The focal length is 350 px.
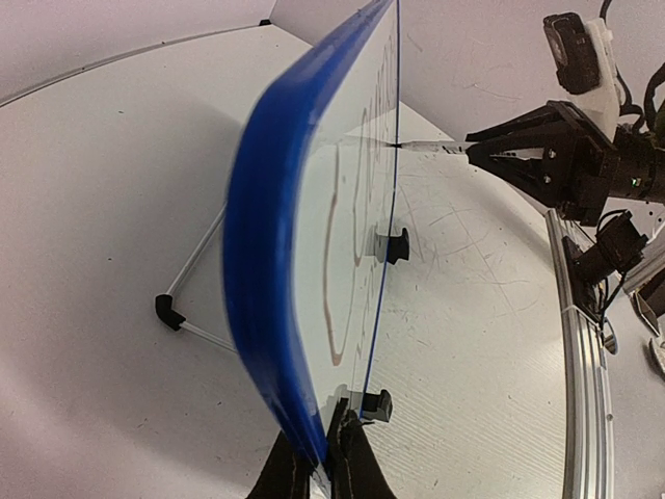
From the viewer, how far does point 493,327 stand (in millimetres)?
348

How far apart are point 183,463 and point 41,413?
0.289 ft

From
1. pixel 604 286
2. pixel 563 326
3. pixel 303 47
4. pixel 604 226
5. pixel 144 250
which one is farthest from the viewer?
pixel 303 47

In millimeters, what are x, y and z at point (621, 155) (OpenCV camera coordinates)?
(219, -64, 190)

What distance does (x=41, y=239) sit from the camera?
0.197 m

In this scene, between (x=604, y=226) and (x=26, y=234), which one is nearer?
(x=26, y=234)

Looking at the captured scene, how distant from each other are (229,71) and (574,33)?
420mm

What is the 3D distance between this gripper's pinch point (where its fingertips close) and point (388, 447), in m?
0.163

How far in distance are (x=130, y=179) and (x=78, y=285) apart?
0.107 metres

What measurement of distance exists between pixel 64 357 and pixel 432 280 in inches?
12.86

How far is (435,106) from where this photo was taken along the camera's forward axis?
0.650 m

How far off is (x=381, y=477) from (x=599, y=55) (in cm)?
25.6

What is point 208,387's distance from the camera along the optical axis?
19.7 cm

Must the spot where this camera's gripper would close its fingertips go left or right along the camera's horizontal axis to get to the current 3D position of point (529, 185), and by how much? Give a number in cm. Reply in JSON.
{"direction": "right", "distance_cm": 15.4}

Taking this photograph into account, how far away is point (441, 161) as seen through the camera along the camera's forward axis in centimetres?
54.2

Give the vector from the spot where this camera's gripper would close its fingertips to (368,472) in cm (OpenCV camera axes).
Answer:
(0.9, -0.5, -3.2)

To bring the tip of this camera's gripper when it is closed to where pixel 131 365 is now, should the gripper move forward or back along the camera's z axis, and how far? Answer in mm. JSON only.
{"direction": "forward", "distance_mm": 89}

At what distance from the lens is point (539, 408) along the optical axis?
30.4cm

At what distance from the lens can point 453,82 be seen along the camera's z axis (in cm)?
60.9

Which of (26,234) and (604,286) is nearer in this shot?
(26,234)

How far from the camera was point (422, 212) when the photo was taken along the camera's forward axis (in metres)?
0.420

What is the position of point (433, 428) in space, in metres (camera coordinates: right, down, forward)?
(0.086, 0.146, 0.243)

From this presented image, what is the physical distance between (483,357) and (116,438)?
1.044 ft

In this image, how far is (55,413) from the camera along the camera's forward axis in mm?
143

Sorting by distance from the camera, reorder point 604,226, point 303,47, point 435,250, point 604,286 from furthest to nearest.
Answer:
point 303,47, point 604,286, point 604,226, point 435,250

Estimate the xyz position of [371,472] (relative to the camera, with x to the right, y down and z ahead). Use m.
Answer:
(0.010, 0.047, 0.062)

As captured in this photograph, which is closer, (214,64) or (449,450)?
(449,450)
